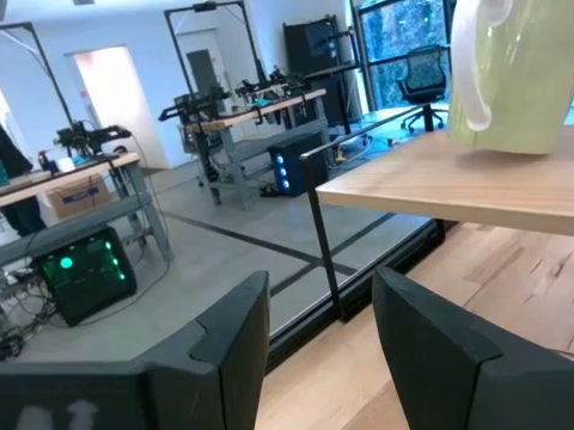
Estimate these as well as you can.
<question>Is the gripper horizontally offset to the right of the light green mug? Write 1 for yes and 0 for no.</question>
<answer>0</answer>
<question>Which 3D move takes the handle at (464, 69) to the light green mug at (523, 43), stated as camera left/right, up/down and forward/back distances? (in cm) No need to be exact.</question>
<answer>Right 3 cm, up 1 cm, back 2 cm.</answer>
